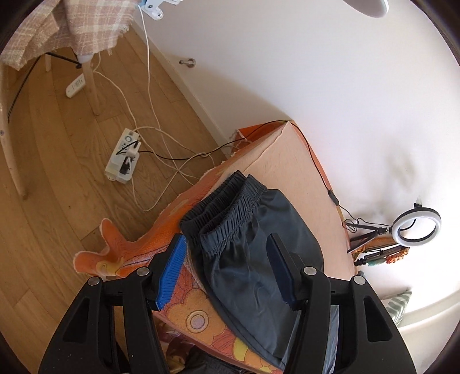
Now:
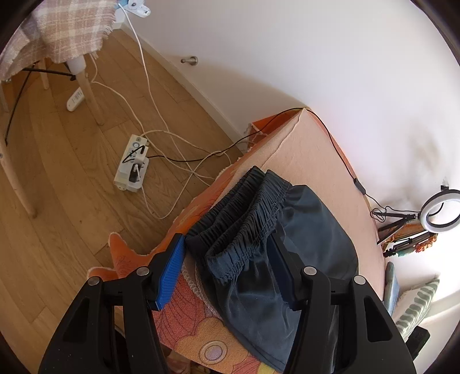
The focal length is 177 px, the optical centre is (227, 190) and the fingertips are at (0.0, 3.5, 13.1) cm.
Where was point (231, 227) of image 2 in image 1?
[217, 216]
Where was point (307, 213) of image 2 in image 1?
[277, 211]
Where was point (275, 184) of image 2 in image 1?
[254, 187]
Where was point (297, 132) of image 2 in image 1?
[278, 144]
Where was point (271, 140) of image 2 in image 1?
[254, 149]
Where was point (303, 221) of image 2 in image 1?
[274, 219]
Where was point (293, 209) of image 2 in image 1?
[267, 207]
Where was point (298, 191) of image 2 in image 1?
[271, 194]
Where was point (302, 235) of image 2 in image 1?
[273, 230]
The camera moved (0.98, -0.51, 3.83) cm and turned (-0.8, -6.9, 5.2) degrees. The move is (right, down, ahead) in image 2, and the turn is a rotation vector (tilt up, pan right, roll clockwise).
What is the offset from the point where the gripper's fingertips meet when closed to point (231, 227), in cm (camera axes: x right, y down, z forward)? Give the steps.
Same point in image 1: (217, 216)
Lens distortion: small
Without the rotation = (217, 216) rotated by (0.8, 6.9, -5.2) degrees = (241, 213)
Disparity in y = 213 - 227 = -14 px
Pixels from centre = 213 - 190 = 23 px
Depth = (focal length * move down - pixels from centre * move ahead) / disparity = (177 * (-0.51) - 23 * 3.83) / (-14) = (-90.27 - 88.09) / (-14) = -178.36 / (-14) = 12.7 cm
Right of the camera = (x - centre x) * depth / focal length = (231 - 227) * 12.7 / 177 = 0.3 cm
Down from the camera = (y - centre y) * depth / focal length = (227 - 190) * 12.7 / 177 = 2.7 cm
Offset = (right, down, depth) - fingertips = (0.3, 2.7, 12.7) - (0.0, 3.5, 13.1) = (0.3, -0.8, -0.4) cm
Between the fingers? yes
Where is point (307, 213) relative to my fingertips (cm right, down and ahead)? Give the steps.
Same point in image 1: (277, 211)
Lens distortion: too large to triangulate
Depth by eye ~ 15.2 cm
Right of the camera ~ 7.4 cm
Down from the camera ~ 2.1 cm
Offset = (right, down, depth) - fingertips = (7.4, 2.1, 15.2) - (0.0, 3.5, 13.1) = (7.4, -1.4, 2.1) cm
Between the fingers? no
